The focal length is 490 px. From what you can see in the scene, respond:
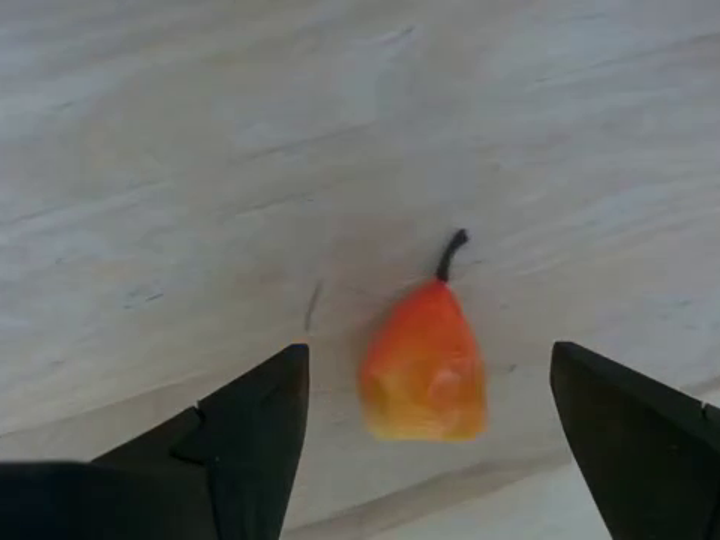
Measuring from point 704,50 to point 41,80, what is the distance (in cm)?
16.4

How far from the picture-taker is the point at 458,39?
4.67 inches

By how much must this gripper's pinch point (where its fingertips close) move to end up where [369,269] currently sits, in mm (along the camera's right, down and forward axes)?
(-13, -20, 15)

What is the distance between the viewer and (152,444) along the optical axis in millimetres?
64

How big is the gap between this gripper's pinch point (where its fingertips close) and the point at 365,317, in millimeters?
23

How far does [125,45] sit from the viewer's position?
11.2cm

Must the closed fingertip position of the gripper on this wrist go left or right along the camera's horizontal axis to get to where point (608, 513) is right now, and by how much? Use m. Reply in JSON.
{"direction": "right", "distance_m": 0.028}

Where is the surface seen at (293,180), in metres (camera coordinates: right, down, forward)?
(-0.016, -0.022, 0.120)

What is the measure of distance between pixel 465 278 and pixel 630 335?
0.052m

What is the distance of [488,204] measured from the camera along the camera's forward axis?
12.5cm

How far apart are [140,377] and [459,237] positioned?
0.287 ft

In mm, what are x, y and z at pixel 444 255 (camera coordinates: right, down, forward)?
(22, -4, 125)

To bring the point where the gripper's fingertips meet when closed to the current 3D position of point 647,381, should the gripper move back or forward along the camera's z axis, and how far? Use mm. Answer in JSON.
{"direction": "back", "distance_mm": 28}

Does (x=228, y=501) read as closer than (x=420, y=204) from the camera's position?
Yes

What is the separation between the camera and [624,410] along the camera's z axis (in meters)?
0.076

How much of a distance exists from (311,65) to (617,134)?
0.081 meters

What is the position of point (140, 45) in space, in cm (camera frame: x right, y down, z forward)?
(-5.0, -5.1, 11.3)

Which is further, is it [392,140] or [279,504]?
[392,140]

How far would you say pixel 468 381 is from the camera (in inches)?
4.18

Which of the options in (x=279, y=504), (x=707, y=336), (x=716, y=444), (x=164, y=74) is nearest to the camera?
(x=716, y=444)

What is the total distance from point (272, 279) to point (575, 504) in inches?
4.33

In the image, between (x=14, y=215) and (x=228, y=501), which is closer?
(x=228, y=501)

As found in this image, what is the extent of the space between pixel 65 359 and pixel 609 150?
0.485 ft

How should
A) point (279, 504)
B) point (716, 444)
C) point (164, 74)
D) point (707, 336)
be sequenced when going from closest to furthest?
1. point (716, 444)
2. point (279, 504)
3. point (164, 74)
4. point (707, 336)

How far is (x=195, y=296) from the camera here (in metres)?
0.121

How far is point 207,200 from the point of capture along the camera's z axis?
11.8 cm

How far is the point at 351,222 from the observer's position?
0.401 ft
